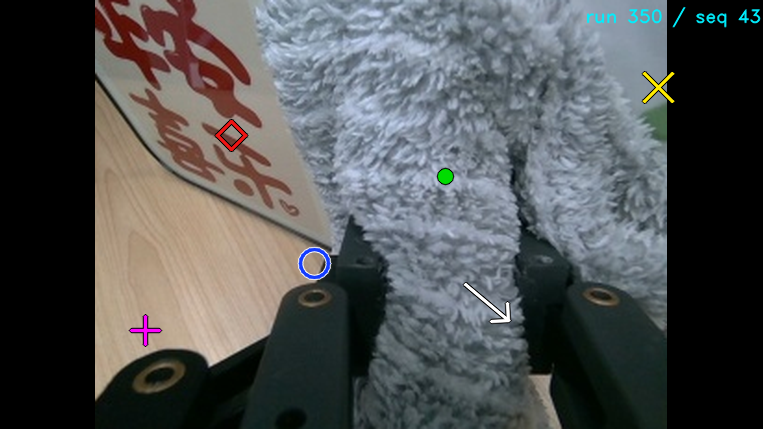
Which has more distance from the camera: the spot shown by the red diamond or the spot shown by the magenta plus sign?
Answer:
the spot shown by the magenta plus sign
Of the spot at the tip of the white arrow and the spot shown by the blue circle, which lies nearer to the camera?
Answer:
the spot at the tip of the white arrow
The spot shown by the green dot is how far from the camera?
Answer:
75 mm
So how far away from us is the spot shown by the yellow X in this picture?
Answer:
83 mm
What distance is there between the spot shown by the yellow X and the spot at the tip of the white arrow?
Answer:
60 mm
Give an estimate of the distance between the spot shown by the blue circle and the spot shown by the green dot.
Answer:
153 mm
